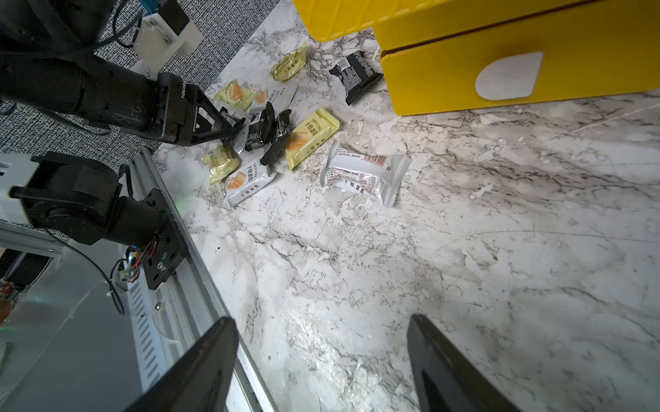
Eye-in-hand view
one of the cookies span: 0.079 metres
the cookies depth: 0.301 metres
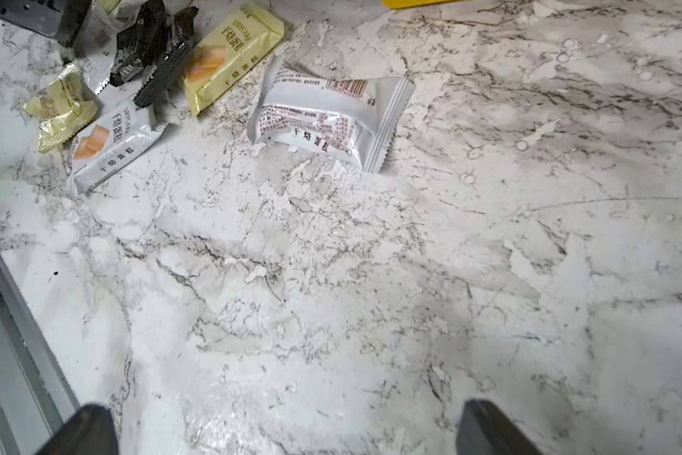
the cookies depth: 0.321 metres
